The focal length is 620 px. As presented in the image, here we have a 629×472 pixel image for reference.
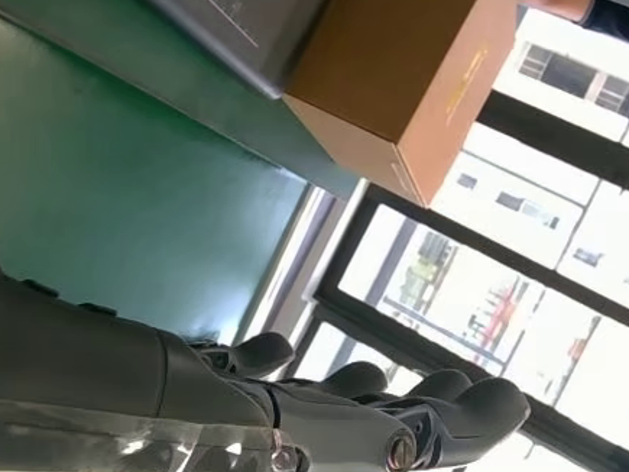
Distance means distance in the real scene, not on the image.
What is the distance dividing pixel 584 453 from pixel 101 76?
2.181 meters

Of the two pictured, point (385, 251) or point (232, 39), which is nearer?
point (232, 39)

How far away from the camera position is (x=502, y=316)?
2.267 m

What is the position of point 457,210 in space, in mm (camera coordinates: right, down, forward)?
(561, -99, 2391)

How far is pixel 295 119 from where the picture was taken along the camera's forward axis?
1.753ft

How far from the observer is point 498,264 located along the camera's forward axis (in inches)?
90.62

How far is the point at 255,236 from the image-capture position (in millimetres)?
604

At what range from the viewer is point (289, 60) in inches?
17.08

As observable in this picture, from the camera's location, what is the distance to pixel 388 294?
7.901 feet

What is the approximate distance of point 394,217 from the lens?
2.454 metres

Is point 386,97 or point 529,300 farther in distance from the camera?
point 529,300

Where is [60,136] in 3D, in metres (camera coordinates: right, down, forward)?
(-0.138, -0.054, 0.349)

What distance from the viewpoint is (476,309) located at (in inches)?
90.49

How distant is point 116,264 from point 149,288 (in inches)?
2.16

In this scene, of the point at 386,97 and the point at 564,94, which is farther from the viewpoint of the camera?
the point at 564,94

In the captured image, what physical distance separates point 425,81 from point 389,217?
2036 millimetres

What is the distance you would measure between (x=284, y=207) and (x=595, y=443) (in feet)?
6.219

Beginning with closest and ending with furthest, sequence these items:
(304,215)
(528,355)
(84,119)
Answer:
(84,119) < (304,215) < (528,355)

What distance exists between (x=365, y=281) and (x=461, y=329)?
41.5cm

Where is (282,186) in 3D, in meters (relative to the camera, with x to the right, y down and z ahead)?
(-0.029, -0.048, 0.602)

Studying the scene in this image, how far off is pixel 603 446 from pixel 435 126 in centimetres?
195.8

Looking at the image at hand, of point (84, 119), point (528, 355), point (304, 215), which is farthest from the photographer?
point (528, 355)

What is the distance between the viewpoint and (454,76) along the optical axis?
1.559ft
